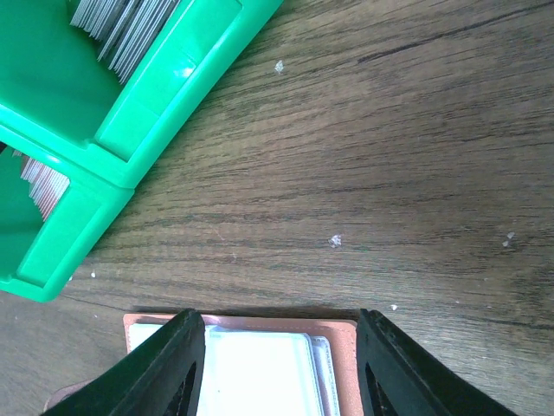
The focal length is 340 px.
[INFO] the spot at pixel <332, 351> depth estimate: 15 cm
[INFO] the spot at pixel <102, 200> ↔ the spot at pixel <177, 66> distance: 8 cm
[INFO] depth order the spot at pixel <177, 66> vs the spot at pixel <228, 183> - farther: the spot at pixel <228, 183>
[INFO] depth to the spot at pixel <102, 200>: 18 cm
[INFO] the spot at pixel <252, 320> z-depth: 17 cm
[INFO] the spot at pixel <183, 136> rearward offset from the spot at pixel <153, 382>: 14 cm
[INFO] d(the spot at pixel <252, 320>, the spot at pixel <332, 351>): 4 cm
